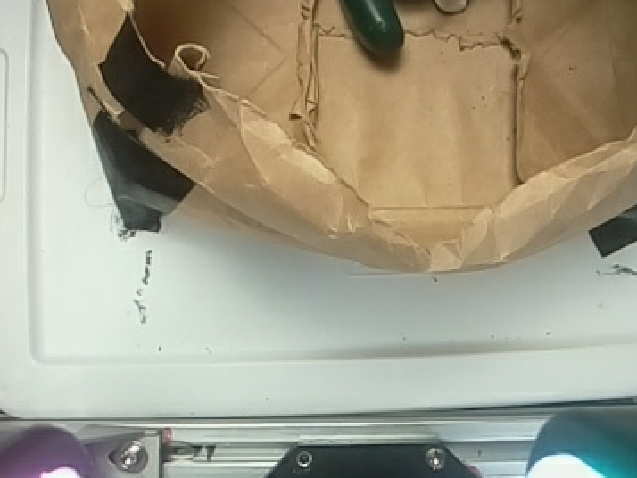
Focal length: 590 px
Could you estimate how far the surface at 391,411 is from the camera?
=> 11.2 inches
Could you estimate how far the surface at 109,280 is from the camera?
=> 11.3 inches
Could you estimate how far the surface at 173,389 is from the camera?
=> 11.1 inches
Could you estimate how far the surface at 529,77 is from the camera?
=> 11.8 inches
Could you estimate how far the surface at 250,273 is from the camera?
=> 11.4 inches
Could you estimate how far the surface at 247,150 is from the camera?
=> 6.6 inches
